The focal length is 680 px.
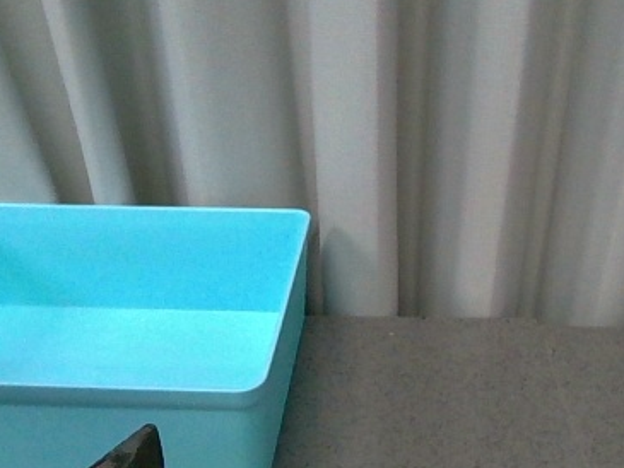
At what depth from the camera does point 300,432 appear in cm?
48.1

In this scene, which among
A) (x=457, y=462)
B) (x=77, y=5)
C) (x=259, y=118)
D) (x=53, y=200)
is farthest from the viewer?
(x=53, y=200)

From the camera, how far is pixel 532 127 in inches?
21.54

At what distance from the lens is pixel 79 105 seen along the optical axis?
56.3cm

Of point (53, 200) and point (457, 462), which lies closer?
point (457, 462)

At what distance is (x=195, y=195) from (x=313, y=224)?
4.15 inches

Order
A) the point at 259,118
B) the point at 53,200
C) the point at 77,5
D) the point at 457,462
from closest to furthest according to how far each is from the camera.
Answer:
the point at 457,462
the point at 77,5
the point at 259,118
the point at 53,200

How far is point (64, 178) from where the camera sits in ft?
2.037

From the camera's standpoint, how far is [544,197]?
0.595m

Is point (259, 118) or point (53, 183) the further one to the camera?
point (53, 183)

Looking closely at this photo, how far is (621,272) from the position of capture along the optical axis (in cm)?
57.8

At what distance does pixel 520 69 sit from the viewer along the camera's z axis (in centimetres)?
50.7

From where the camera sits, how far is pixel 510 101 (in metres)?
0.520

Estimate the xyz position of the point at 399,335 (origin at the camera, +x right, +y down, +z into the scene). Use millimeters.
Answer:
(77, 89, 588)

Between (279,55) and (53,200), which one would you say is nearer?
(279,55)

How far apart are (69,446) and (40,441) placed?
17 mm

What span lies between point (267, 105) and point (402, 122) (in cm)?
11.2

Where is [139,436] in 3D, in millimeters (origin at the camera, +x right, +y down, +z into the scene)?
(-24, 28, 94)

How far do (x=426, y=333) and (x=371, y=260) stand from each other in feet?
0.264

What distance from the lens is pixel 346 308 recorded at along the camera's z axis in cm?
62.6

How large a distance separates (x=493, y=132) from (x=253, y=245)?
8.75 inches

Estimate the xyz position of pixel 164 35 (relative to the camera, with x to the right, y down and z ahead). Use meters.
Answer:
(-0.112, -0.152, 0.548)

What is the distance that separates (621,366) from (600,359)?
1.7cm
